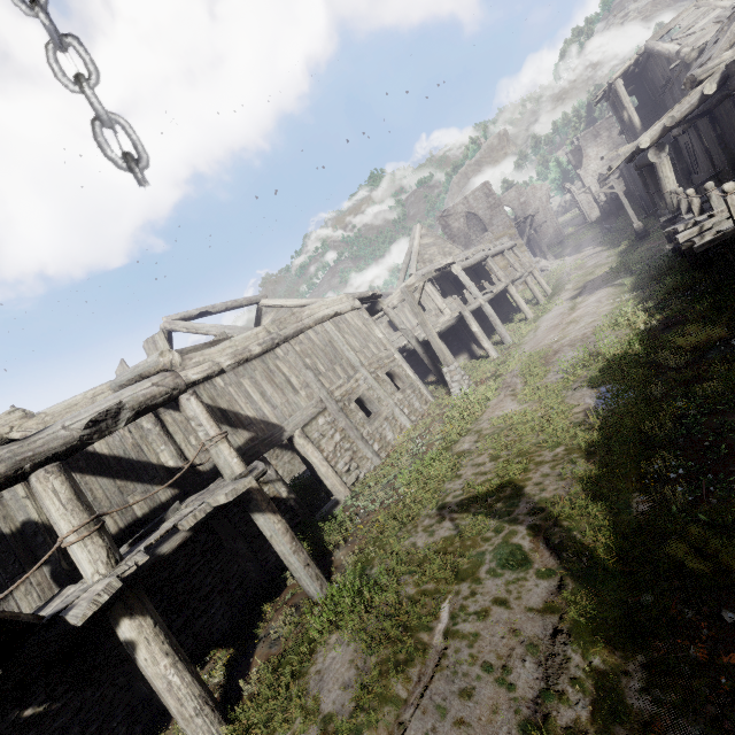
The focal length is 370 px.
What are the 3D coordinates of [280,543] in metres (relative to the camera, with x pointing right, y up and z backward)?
(-1.56, -3.18, -6.63)

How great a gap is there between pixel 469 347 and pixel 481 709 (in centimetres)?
1849

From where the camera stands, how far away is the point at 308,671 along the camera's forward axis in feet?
16.2

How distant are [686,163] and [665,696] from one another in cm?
2469

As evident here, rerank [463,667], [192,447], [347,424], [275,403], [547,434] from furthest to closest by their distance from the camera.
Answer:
[347,424] → [275,403] → [192,447] → [547,434] → [463,667]

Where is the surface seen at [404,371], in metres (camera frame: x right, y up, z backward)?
(1.58, -0.17, -15.59)

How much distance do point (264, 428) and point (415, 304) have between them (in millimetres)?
7448

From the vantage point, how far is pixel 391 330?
23828mm

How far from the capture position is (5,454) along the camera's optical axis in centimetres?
482

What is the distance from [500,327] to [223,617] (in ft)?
55.9

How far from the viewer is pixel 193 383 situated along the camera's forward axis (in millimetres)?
9305

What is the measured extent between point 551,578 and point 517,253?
2783 cm

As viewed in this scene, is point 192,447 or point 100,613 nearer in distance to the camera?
point 100,613

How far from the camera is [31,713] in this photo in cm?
533

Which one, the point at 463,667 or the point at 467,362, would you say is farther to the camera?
the point at 467,362

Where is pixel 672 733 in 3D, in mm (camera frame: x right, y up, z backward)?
(2183, -2619, -2631)

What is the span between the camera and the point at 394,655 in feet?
14.5

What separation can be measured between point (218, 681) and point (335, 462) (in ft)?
18.8

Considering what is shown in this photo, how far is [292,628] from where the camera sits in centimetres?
623

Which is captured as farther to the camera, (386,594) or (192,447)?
(192,447)

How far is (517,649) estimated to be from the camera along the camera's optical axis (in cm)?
361

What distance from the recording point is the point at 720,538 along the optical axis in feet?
11.7

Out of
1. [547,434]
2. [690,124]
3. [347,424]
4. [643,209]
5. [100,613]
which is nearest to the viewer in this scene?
[100,613]
